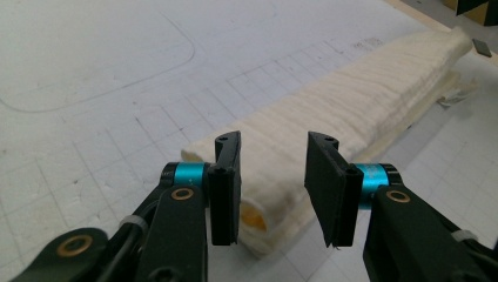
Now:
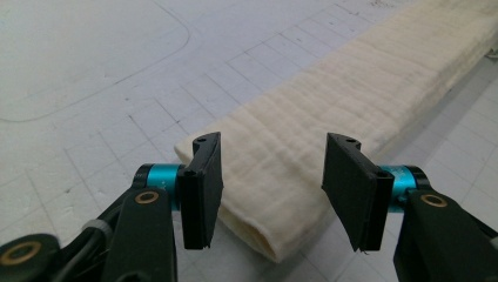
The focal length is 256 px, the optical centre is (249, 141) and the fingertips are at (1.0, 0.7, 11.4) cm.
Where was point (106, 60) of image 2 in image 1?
[115, 64]
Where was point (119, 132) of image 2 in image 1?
[126, 132]
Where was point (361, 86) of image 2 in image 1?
[337, 104]
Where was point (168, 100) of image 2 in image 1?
[173, 108]
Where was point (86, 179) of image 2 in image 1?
[93, 172]
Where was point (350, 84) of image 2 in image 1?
[328, 102]
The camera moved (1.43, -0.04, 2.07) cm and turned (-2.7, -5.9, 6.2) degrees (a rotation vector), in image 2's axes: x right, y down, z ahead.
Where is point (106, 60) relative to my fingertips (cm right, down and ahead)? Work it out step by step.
In image 1: (115, 64)
Lens distortion: small
Corrected for the turn = (115, 64) rotated by (2.7, 5.9, -6.2) degrees = (138, 68)
Shift in x = 138 − 106 = 32 px
Pixels from centre = 138 − 249 = -111 px
Depth = (focal length × move right − pixels from centre × move ahead) ÷ shift = (256 × 1.43 − (-111) × 2.07) ÷ 32 = (366.08 − (-229.77)) ÷ 32 = 595.85 ÷ 32 = 18.6 cm
Right of the camera = (x − centre x) × depth ÷ focal length = (106 − 249) × 18.6 ÷ 256 = -10.4 cm
Down from the camera = (y − centre y) × depth ÷ focal length = (60 − 141) × 18.6 ÷ 256 = -5.9 cm
From the fingertips = (right, down, depth) − fingertips = (-10.4, -5.9, 18.6) − (1.0, 0.7, 11.4) = (-11.4, -6.6, 7.2) cm
Between the fingers? no
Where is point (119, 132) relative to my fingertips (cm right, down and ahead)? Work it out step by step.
In image 1: (126, 132)
Lens distortion: small
Corrected for the turn = (126, 132) rotated by (2.7, 5.9, -6.2) degrees = (156, 132)
Shift in x = 156 − 119 = 37 px
Pixels from centre = 156 − 249 = -93 px
Depth = (focal length × move right − pixels from centre × move ahead) ÷ shift = (256 × 1.43 − (-93) × 2.07) ÷ 37 = (366.08 − (-192.51)) ÷ 37 = 558.59 ÷ 37 = 15.1 cm
Right of the camera = (x − centre x) × depth ÷ focal length = (119 − 249) × 15.1 ÷ 256 = -7.7 cm
Down from the camera = (y − centre y) × depth ÷ focal length = (132 − 141) × 15.1 ÷ 256 = -0.5 cm
From the fingertips = (right, down, depth) − fingertips = (-7.7, -0.5, 15.1) − (1.0, 0.7, 11.4) = (-8.7, -1.2, 3.7) cm
Between the fingers? no
